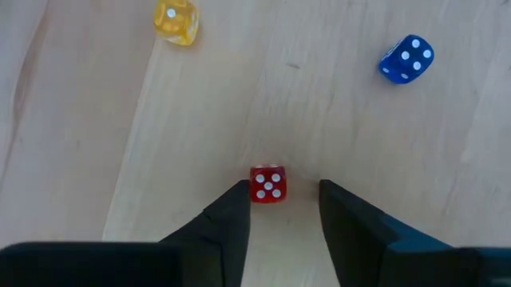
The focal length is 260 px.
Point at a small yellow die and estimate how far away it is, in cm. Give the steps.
Location: (176, 21)
Edge pixels: (153, 23), (198, 23)
Span in pixels = 198 - 153 = 45 px
True span: about 1.7 cm
Depth = focal length * true span / span in pixels = 260 * 1.7 / 45 = 9.8 cm
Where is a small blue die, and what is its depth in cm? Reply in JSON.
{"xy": [406, 57], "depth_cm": 9.8}
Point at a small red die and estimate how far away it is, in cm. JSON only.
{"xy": [267, 183], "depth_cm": 10.7}
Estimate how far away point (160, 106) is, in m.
0.112
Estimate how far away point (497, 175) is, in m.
0.115
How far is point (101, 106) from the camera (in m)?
0.111
